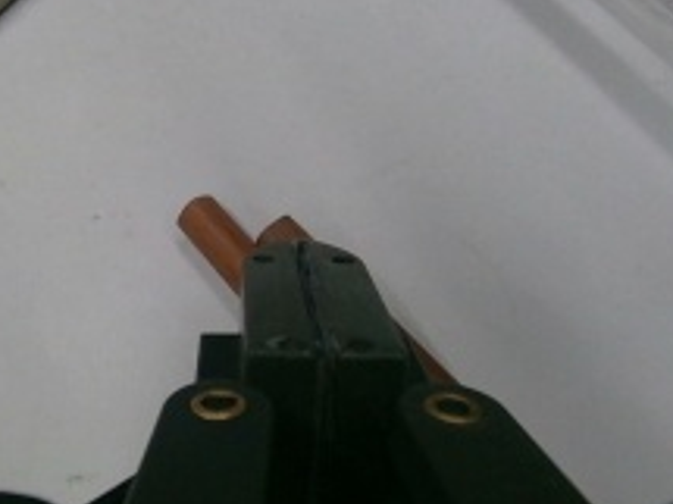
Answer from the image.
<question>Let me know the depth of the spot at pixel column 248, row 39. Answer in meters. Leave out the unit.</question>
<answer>0.148</answer>
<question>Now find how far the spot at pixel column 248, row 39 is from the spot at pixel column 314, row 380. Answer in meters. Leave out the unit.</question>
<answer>0.099</answer>
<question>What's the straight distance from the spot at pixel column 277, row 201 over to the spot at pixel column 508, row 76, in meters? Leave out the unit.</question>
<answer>0.056</answer>
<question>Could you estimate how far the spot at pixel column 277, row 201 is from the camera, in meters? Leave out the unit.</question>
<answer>0.130</answer>
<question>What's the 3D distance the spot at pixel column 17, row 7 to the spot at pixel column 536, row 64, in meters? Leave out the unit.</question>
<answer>0.116</answer>
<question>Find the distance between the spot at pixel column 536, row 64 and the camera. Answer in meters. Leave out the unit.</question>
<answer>0.148</answer>
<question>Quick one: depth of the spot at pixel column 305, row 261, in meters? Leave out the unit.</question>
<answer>0.092</answer>
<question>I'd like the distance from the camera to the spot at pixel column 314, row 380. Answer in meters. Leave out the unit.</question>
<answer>0.071</answer>
